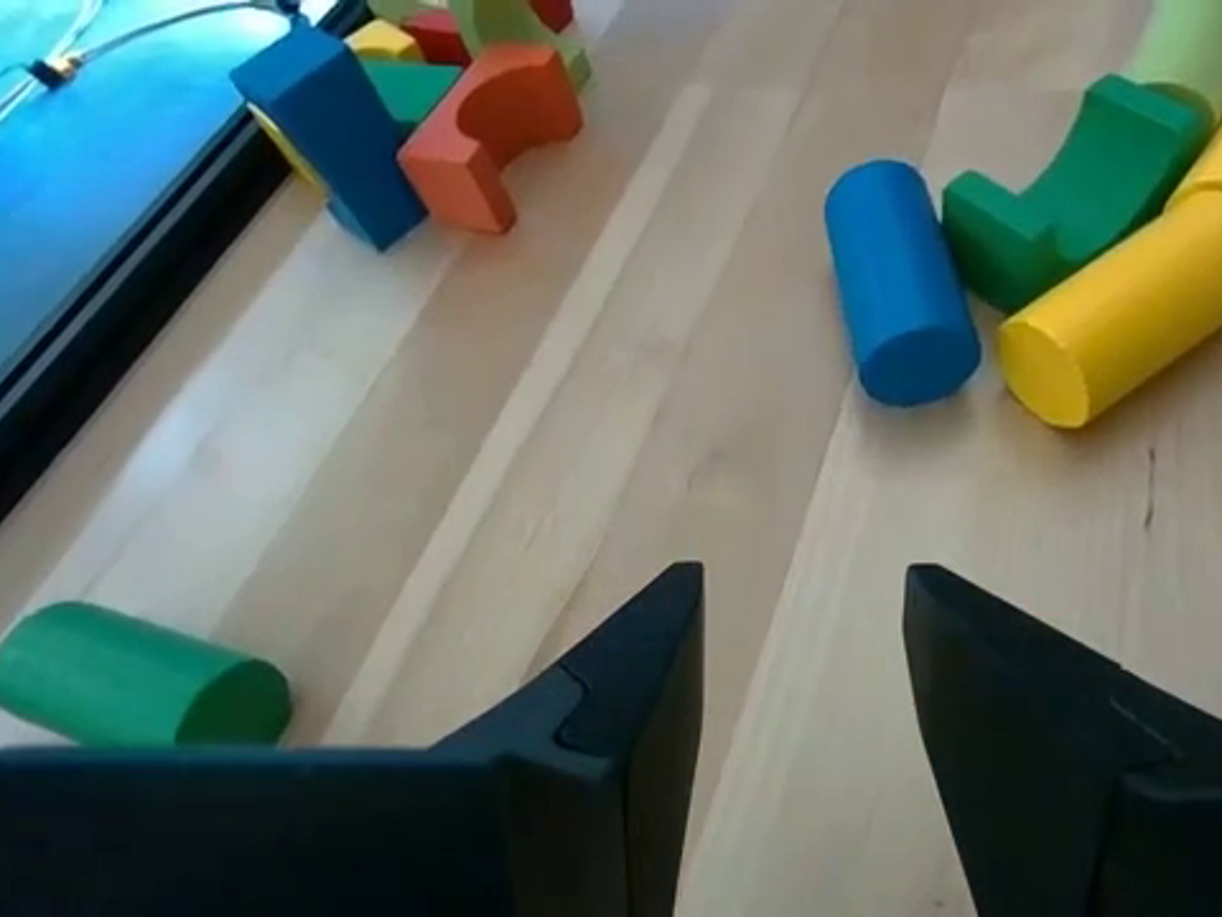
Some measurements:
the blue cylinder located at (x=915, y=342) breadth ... 28 mm
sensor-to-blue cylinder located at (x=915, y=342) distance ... 190 mm
